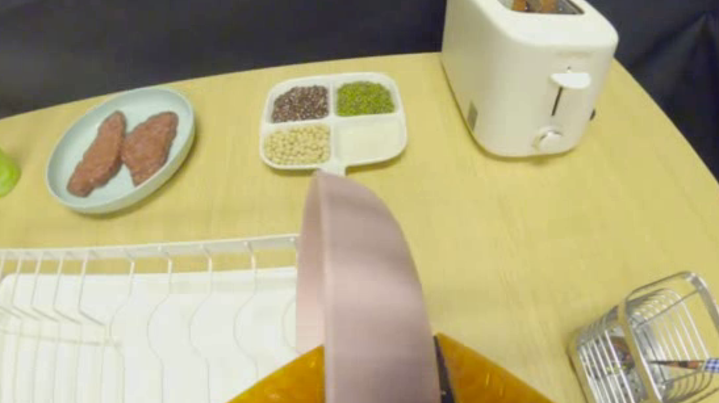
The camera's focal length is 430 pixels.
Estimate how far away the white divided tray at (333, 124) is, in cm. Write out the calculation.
Physical span ≈ 17.0 cm
Opposite edges: (262, 122), (405, 122)
Apparent span = 405 − 262 = 143 px
Distance = focal length × physical span ÷ apparent span = 430 × 17.0 ÷ 143 = 51.1 cm
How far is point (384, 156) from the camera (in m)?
0.43
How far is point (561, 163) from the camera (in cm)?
42.7
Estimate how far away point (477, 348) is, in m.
0.30
